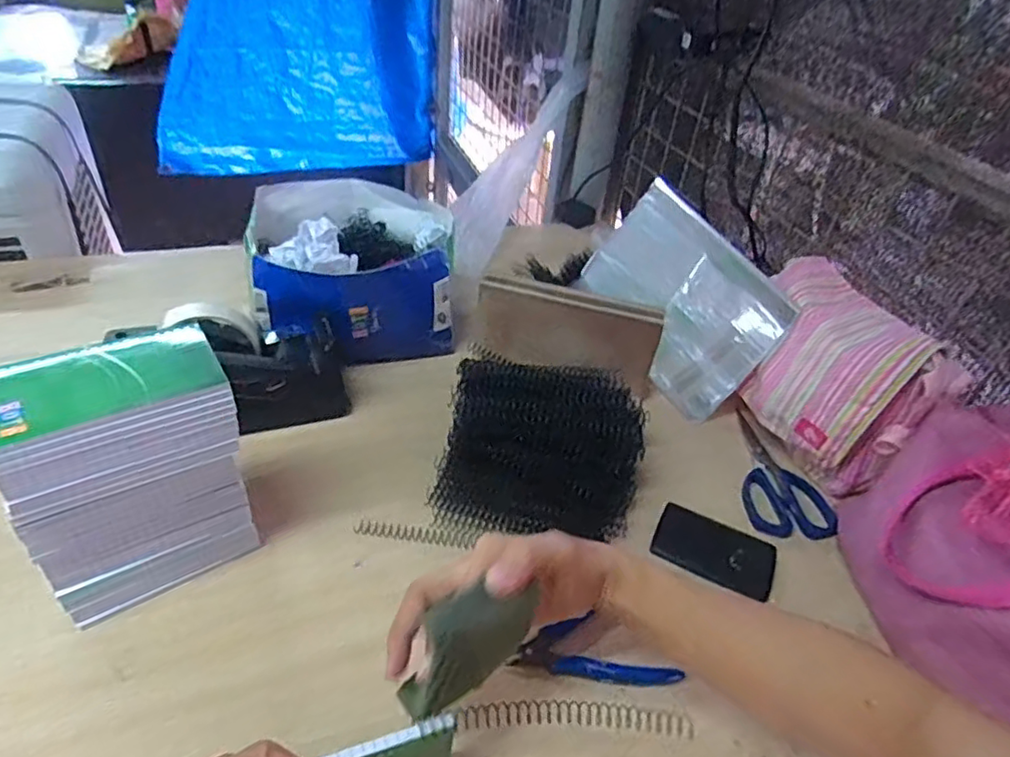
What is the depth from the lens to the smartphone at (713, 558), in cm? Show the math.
Edges: (655, 528), (774, 579)
Physical size parallel to the image plane ≈ 11.3 cm
Size in pixels = √((774 - 655)² + (579 - 528)²) = 129 px
Focal length ≈ 620 px
Depth = focal length × physical size / size in pixels = 620 × 11.3 / 129 = 54.3 cm
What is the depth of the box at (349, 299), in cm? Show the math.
Edges: (249, 271), (449, 271)
Physical size parallel to the image plane ≈ 22.9 cm
Size in pixels = 449 - 249 = 200 px
Depth = focal length × physical size / size in pixels = 620 × 22.9 / 200 = 71.0 cm
